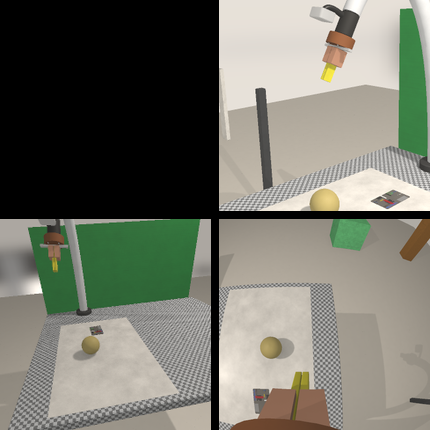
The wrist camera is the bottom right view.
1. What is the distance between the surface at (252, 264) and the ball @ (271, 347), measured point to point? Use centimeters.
170.8 cm.
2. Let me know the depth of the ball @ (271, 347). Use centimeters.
34.2 cm.
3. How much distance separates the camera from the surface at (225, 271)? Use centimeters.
141.7 cm.
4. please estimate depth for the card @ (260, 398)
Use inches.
13.3 in.
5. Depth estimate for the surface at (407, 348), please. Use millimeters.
1505 mm.
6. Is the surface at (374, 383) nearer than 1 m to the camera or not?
No.
